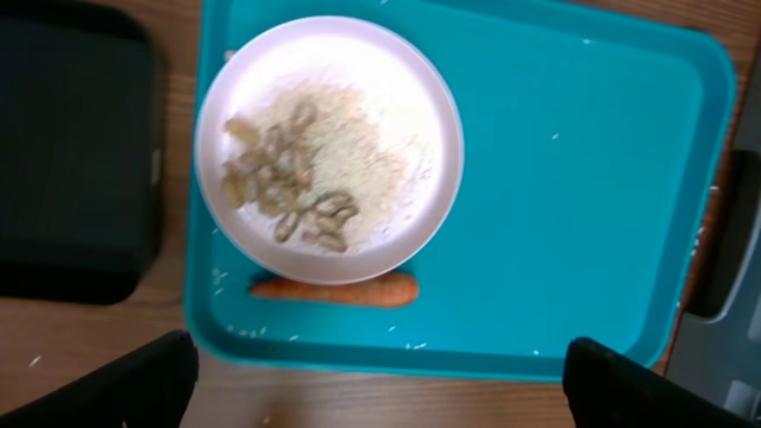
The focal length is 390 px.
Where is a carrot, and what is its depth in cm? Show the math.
Pixel: (389, 290)
Edge pixels: (250, 290), (417, 290)
Size in the image = 417 - 250 = 167 px
True size: about 12.7 cm
Depth = focal length * true size / size in the image = 390 * 12.7 / 167 = 29.7 cm
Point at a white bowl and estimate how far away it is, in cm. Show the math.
Pixel: (345, 42)
Edge pixels: (210, 90), (449, 210)
Size in the image = sqrt((449 - 210)^2 + (210 - 90)^2) = 267 px
True size: about 18.7 cm
Depth = focal length * true size / size in the image = 390 * 18.7 / 267 = 27.3 cm
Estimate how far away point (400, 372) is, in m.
0.317
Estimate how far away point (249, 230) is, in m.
0.284
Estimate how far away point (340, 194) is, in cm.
28.1
